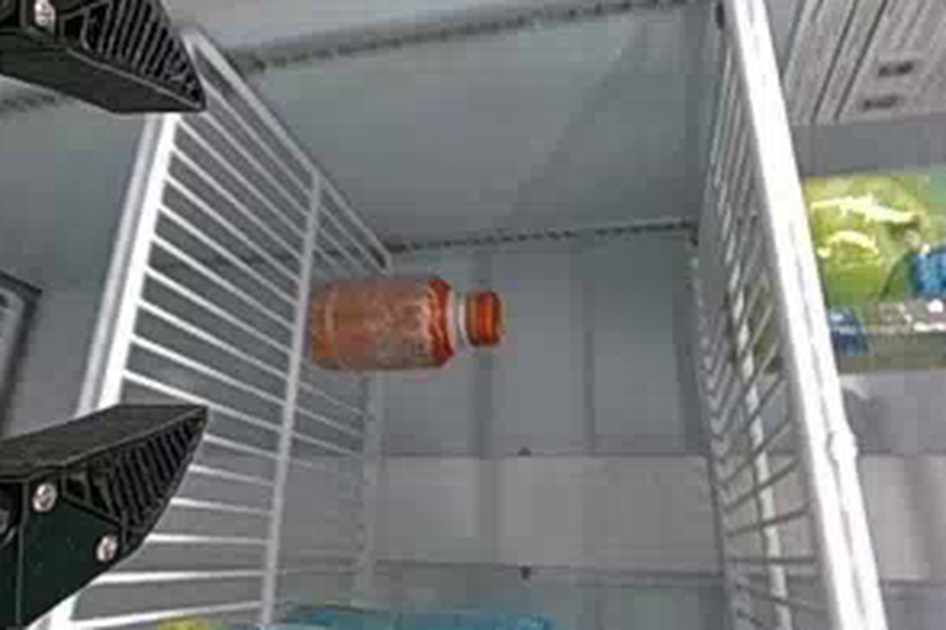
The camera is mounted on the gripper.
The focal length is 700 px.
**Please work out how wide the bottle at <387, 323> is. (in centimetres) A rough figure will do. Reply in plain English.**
To fit around the bottle at <387, 323>, the fingers should spread 6 centimeters.

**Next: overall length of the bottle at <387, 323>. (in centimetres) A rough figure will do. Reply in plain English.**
In the real world, the longest dimension of the bottle at <387, 323> is about 13 centimeters.

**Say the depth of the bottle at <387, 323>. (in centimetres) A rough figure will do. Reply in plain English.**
Seen from the camera, the bottle at <387, 323> lies at a depth of 46 centimeters.

